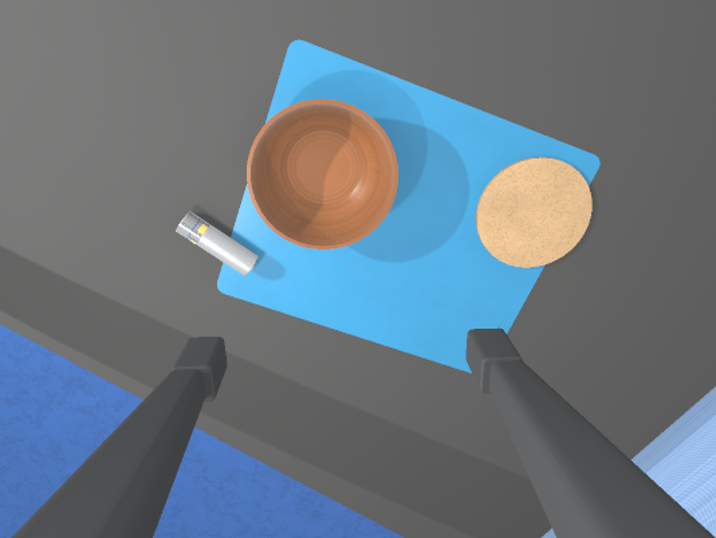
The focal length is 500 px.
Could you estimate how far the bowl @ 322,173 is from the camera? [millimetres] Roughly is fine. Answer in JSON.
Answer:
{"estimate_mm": 412}
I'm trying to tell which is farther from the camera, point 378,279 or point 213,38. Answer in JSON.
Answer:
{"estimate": "point 378,279"}
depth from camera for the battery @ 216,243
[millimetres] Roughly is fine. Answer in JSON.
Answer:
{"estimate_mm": 415}
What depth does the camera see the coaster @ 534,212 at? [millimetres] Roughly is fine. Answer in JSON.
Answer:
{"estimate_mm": 432}
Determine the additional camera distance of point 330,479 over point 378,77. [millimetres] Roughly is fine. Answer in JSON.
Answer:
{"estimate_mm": 156}
